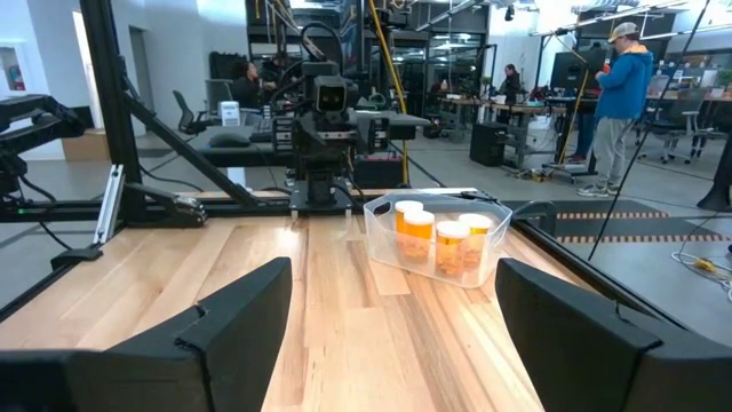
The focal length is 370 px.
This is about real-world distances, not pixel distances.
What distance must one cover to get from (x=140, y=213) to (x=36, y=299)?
249mm

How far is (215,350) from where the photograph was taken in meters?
0.062

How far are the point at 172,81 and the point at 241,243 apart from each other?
5.254 meters

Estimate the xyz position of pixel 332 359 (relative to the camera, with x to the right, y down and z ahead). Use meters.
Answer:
(-0.032, 0.151, 0.367)

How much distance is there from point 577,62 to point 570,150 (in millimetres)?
992

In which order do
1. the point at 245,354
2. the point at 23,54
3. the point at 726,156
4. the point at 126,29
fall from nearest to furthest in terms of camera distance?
the point at 245,354 → the point at 726,156 → the point at 23,54 → the point at 126,29

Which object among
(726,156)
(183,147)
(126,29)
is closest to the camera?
(183,147)

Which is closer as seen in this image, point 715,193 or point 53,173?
point 715,193

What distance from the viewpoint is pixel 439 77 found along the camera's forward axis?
5.282 metres

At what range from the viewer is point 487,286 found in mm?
502

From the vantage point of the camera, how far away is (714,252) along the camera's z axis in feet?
8.434

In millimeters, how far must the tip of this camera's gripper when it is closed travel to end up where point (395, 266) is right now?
450

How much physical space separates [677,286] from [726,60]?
166.19 inches

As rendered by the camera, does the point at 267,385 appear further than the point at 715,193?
No

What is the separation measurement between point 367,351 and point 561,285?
324 mm

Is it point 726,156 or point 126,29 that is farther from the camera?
point 126,29

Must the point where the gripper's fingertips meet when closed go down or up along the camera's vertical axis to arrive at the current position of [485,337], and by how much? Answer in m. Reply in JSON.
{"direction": "down", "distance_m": 0.123}

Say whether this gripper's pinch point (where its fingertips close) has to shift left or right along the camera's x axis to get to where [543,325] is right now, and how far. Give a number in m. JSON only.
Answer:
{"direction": "right", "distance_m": 0.030}

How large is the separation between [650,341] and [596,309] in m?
0.012

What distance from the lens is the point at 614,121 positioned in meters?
3.488

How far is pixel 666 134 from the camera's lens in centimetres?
492.7

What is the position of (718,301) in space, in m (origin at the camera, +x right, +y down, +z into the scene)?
(1.944, 0.515, 2.013)

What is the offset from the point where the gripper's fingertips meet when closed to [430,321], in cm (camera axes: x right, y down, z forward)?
(6.6, 11.3, 31.9)

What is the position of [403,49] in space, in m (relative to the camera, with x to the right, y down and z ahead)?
(0.540, -2.207, 5.165)

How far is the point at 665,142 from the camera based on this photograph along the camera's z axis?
497.9 centimetres

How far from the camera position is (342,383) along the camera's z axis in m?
0.337

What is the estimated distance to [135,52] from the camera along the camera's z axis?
471.3 centimetres
